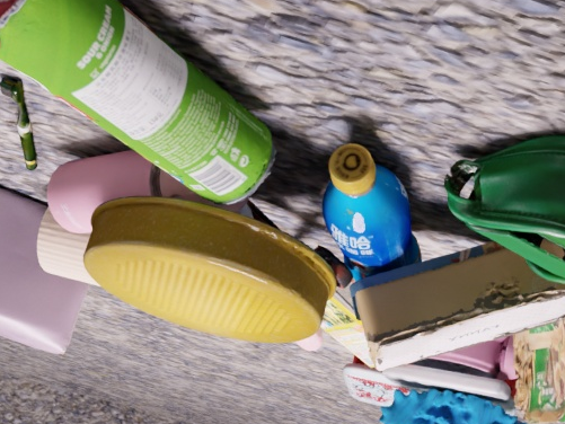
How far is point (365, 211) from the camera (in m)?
0.755
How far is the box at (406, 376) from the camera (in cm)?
121.5
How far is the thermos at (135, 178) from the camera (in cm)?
84.4
